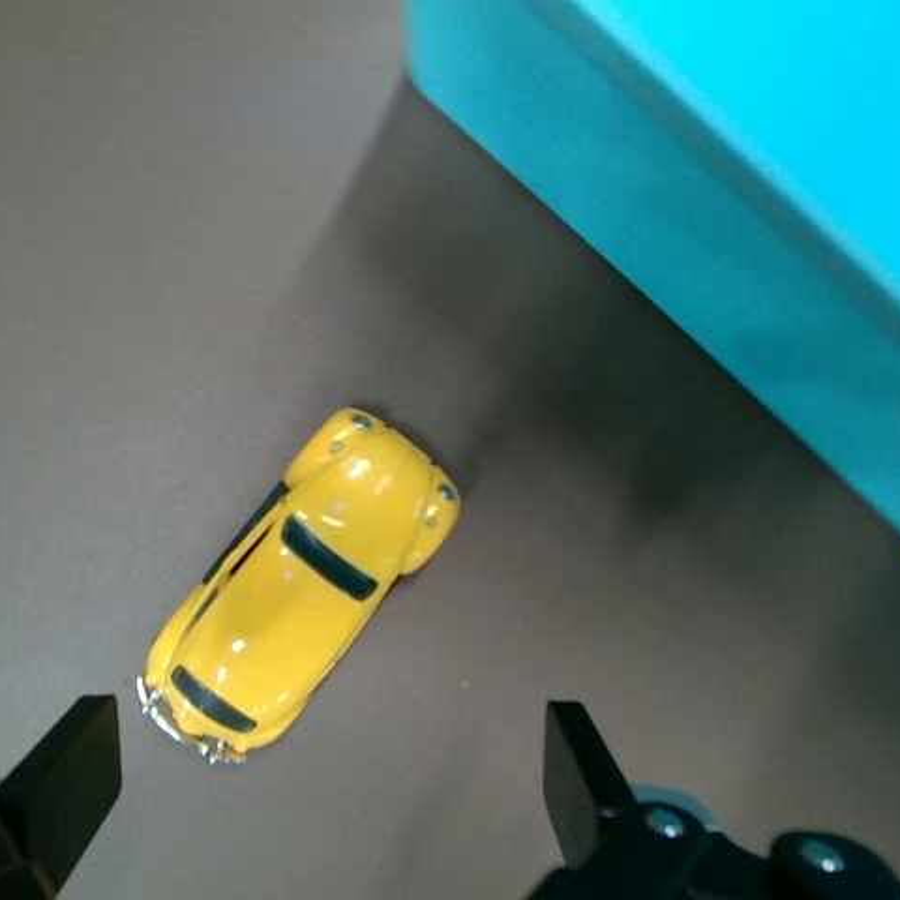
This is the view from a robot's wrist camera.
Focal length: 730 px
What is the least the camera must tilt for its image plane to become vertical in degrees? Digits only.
83
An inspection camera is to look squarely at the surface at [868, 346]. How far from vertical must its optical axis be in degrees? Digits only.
83
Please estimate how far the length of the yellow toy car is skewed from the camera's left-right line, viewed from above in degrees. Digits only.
49
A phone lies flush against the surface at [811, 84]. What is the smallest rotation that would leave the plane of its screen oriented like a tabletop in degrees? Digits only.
0
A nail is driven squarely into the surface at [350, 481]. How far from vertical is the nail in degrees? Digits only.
14
